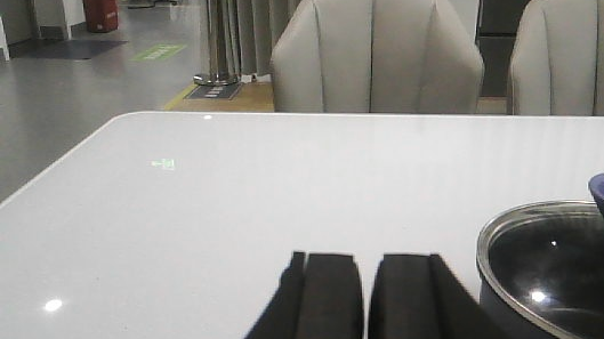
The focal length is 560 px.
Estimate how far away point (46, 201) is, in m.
0.59
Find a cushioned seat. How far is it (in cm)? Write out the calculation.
Pixel: (367, 46)
Edges: (275, 46), (475, 46)
Apparent size = 475 − 275 = 200 px
Physical size ≈ 44.3 cm
Distance from the camera = focal length × physical size / apparent size = 560 × 44.3 / 200 = 124.0 cm
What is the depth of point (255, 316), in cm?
41.7
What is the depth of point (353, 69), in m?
1.32
